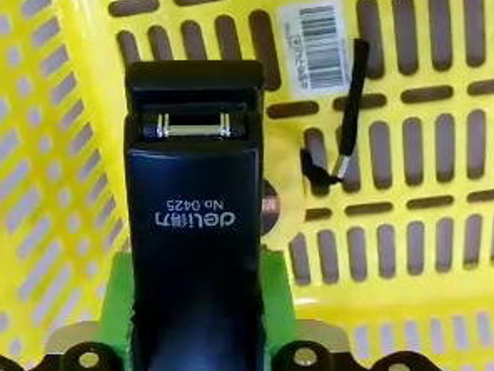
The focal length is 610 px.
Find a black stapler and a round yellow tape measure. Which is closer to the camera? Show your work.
Black stapler: pixel (192, 254), depth ≈ 11.7 cm
Round yellow tape measure: pixel (286, 208), depth ≈ 27.3 cm
Compare the depths: 11.7 < 27.3
Closer: black stapler
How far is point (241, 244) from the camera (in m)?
0.12
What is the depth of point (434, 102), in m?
0.24
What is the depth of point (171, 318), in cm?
12.2
